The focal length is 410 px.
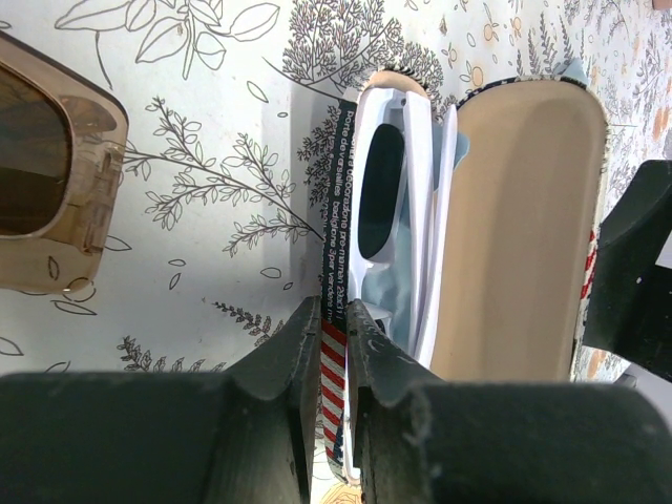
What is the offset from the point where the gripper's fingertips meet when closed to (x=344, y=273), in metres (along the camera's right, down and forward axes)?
(0.004, -0.014, -0.015)

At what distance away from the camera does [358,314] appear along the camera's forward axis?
0.402 feet

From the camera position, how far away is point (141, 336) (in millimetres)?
116

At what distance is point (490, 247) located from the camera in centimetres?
16.5

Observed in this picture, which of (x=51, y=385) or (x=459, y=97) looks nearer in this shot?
(x=51, y=385)

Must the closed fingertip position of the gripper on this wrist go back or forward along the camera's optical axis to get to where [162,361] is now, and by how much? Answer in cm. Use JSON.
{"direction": "back", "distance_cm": 2.8}

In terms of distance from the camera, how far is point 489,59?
0.712 feet

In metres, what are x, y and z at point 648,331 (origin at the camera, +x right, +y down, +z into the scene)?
(0.153, 0.037, 0.199)

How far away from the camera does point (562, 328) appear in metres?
0.152

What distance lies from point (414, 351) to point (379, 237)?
45 mm

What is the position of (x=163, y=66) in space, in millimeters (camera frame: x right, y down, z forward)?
(-47, -51, 109)

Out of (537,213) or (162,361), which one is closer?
(162,361)

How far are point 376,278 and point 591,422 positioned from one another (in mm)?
116

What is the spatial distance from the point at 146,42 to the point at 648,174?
0.760 ft

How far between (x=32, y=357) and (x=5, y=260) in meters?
0.039

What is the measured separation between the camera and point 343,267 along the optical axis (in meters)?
0.134

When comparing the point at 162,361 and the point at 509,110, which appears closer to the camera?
the point at 162,361

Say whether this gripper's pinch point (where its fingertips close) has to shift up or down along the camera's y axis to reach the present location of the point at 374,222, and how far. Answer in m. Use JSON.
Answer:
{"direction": "up", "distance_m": 0.031}

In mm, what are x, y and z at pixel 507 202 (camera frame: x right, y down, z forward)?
(66, -21, 159)

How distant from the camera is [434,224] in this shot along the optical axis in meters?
0.149

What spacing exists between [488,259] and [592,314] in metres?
0.072

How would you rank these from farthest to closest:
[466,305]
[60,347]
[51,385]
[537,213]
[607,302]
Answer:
1. [607,302]
2. [466,305]
3. [537,213]
4. [60,347]
5. [51,385]

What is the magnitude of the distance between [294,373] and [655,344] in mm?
198

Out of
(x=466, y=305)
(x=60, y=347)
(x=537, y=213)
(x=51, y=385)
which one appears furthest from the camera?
(x=466, y=305)

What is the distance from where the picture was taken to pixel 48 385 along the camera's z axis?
0.033 metres

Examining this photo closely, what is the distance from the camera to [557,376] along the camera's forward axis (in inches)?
6.12

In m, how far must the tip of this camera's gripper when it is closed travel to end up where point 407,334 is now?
0.030
